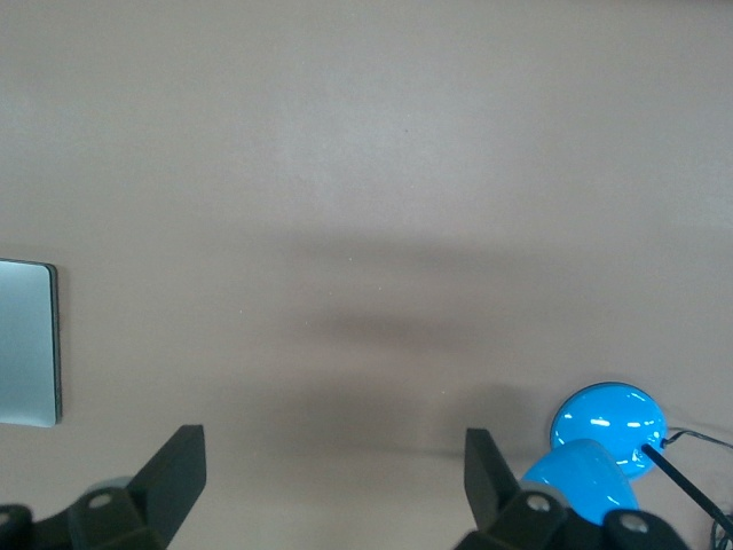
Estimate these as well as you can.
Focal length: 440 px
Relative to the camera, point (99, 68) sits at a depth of 481 mm.
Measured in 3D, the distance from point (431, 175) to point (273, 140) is 180 mm.
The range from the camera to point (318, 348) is 536 mm.
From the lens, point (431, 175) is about 493 mm away.
